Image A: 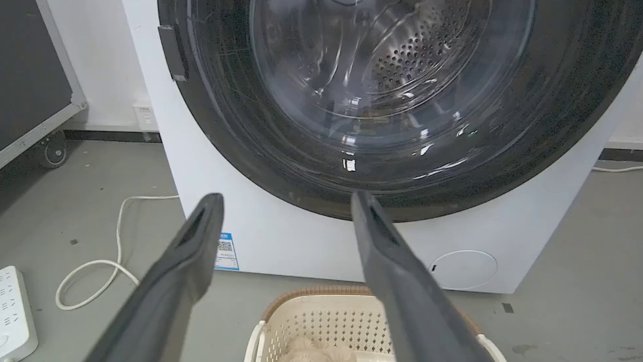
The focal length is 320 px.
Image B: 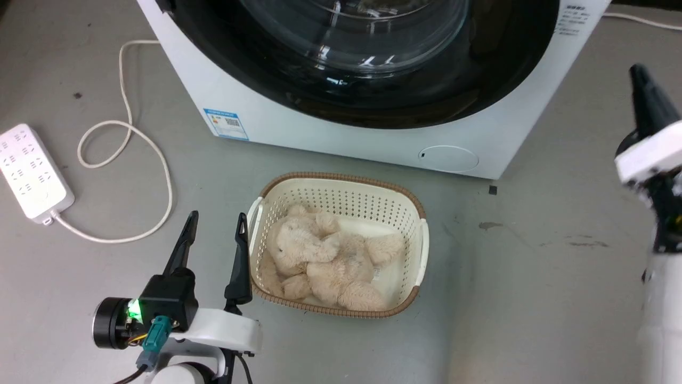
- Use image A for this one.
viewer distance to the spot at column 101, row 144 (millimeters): 1139
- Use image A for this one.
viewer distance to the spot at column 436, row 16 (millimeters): 390
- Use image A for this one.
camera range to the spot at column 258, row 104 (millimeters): 415
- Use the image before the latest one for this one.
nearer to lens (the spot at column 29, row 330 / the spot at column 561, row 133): spot at column 561, row 133
